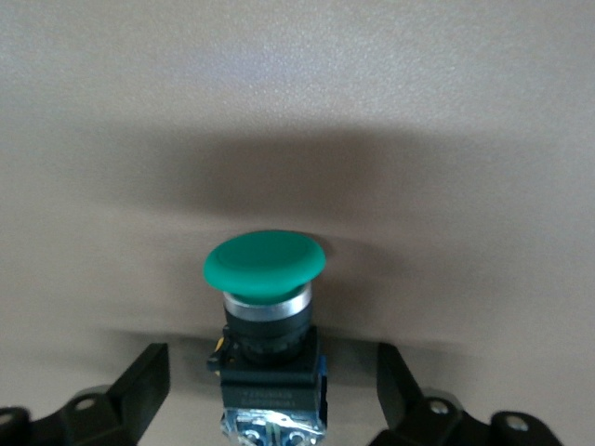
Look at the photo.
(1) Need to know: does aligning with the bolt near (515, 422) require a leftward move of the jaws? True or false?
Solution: false
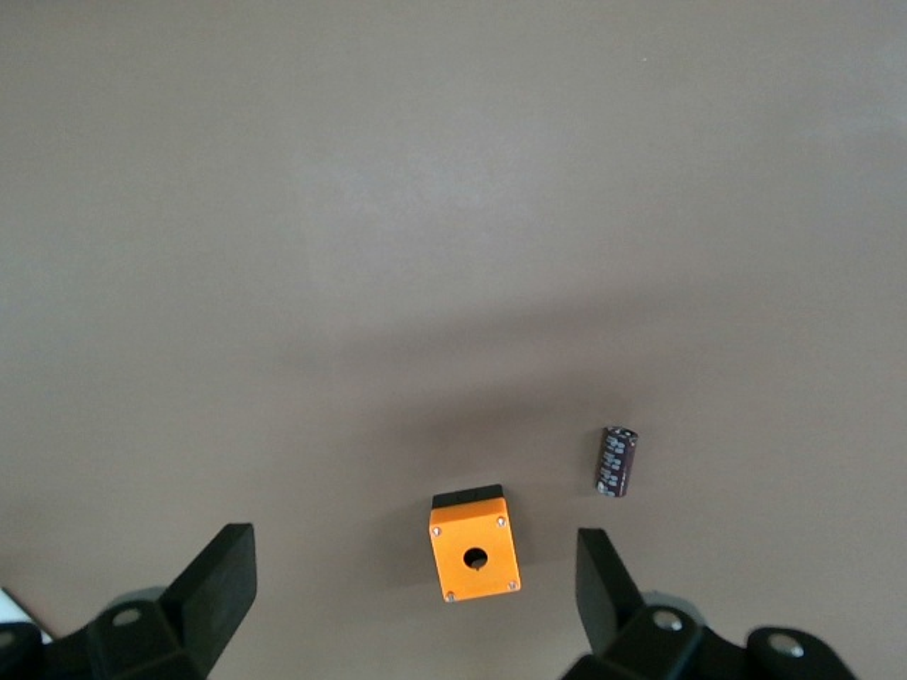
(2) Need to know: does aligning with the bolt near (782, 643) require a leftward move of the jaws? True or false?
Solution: false
